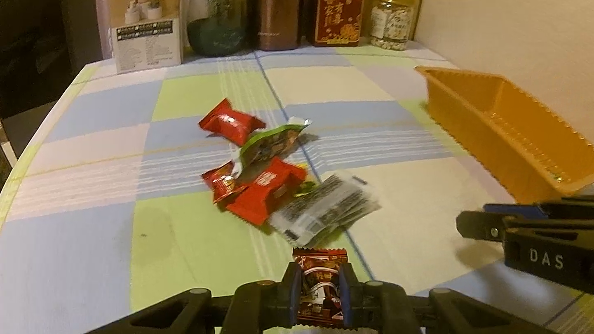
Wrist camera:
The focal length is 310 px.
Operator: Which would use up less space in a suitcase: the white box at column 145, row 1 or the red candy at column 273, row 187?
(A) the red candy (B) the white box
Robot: (A)
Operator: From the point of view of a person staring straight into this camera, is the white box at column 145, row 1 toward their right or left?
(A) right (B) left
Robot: (A)
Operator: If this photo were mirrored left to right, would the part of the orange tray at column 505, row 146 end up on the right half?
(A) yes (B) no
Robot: (B)
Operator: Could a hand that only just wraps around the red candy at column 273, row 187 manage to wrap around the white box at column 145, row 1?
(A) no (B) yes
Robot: (A)
